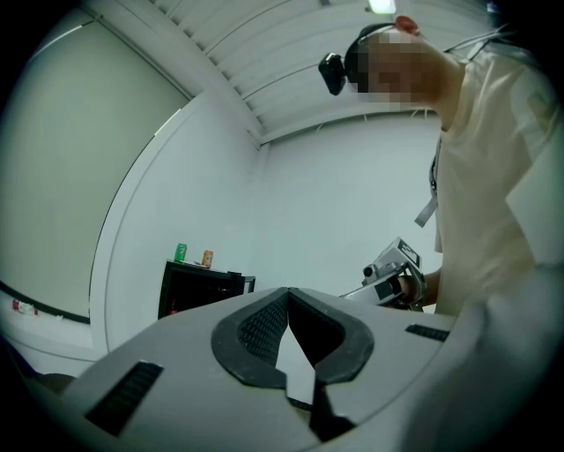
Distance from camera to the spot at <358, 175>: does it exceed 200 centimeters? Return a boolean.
False
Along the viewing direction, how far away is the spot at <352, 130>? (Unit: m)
1.219 meters from the camera.
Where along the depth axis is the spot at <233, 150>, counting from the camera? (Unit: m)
Close to 1.286 meters.
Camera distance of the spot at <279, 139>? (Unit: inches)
Roughly 66.2 inches.
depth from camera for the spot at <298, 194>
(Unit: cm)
It's about 118.1 centimeters away.
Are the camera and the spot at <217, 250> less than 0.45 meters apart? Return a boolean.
False
